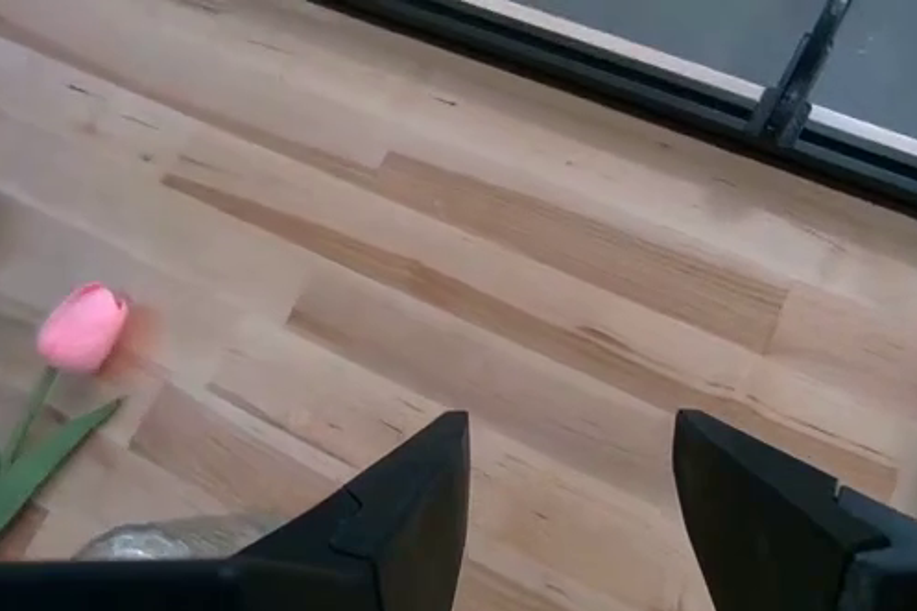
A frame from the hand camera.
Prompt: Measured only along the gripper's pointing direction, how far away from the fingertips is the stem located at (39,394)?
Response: 19.2 centimetres

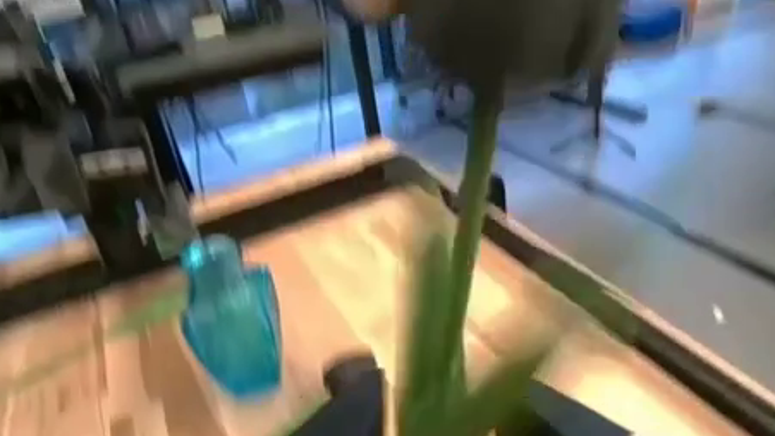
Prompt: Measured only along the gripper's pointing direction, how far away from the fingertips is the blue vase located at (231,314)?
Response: 28.8 centimetres

